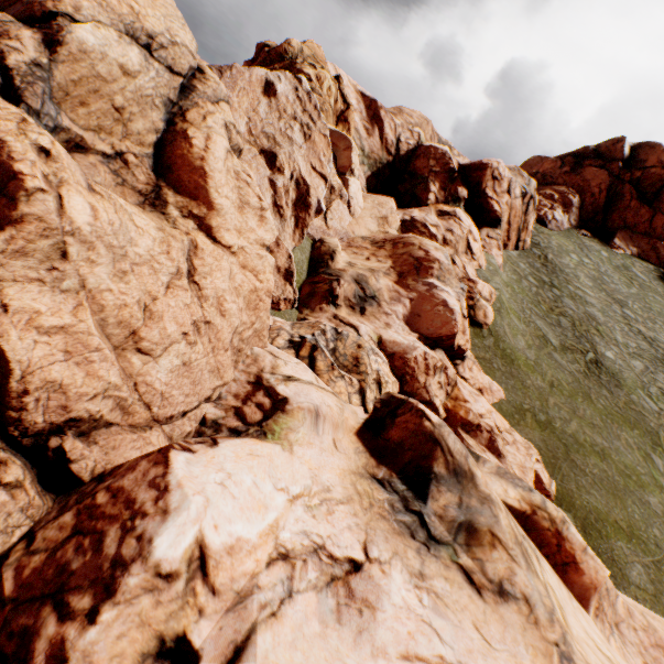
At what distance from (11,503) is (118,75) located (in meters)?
7.46

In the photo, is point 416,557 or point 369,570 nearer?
point 369,570

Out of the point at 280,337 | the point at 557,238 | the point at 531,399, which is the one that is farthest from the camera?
the point at 557,238

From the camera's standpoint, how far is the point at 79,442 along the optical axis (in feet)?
19.0

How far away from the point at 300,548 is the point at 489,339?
16189 mm

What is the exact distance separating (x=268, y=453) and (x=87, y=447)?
303 centimetres

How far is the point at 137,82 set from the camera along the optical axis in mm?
6914

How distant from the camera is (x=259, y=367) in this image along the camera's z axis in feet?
28.8

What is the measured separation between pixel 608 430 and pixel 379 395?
14.6 meters

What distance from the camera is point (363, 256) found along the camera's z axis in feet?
53.0

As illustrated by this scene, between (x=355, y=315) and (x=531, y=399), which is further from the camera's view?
(x=531, y=399)

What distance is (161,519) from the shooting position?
460cm

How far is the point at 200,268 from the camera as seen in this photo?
304 inches

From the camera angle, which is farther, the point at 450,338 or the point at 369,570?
the point at 450,338

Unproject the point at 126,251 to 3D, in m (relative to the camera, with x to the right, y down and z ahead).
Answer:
(-3.78, -1.47, 6.40)

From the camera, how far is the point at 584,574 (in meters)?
9.35

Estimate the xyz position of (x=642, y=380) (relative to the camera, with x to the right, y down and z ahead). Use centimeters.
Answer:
(1952, 306, 2250)

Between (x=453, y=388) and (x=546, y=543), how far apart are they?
5.86m

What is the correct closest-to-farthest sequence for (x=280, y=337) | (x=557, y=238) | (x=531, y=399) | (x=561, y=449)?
(x=280, y=337)
(x=561, y=449)
(x=531, y=399)
(x=557, y=238)

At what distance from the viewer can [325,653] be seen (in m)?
4.62

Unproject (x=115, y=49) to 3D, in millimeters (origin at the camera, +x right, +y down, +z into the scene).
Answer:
(-3955, -5152, 6391)

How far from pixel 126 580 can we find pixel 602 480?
1862 cm

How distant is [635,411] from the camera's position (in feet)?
66.2
